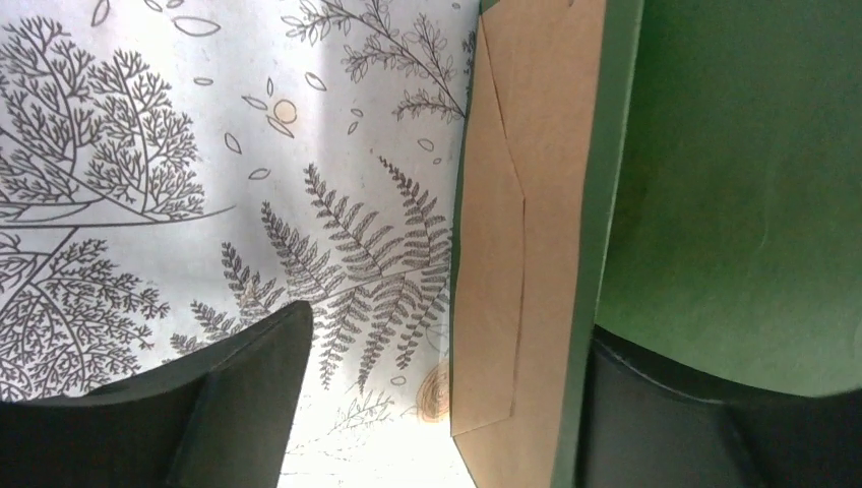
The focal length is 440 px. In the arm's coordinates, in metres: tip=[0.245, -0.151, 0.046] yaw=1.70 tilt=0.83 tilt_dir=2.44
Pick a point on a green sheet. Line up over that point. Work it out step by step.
Green sheet: at (731, 287)
Spot straight below the gripper: (368, 269)
Error right in the image: about 0.092 m
Error up in the image: about 0.002 m
Image right, in the arm's axes = (cos(yaw), sin(yaw)) = (cos(1.70), sin(1.70)) = (-0.129, 0.992)
Image up, in the arm's axes = (-sin(yaw), cos(yaw)) = (-0.992, -0.129)
Move = error right * image right + error up * image up = 0.092 * (-0.129, 0.992) + 0.002 * (-0.992, -0.129) = (-0.014, 0.091) m
Goal = tip + move = (0.245, -0.151) + (-0.014, 0.091) = (0.231, -0.060) m
Length of the move = sqrt((-0.014)^2 + 0.091^2) = 0.092 m
Already lined up (within 0.02 m)? 0.092 >= 0.02, so no
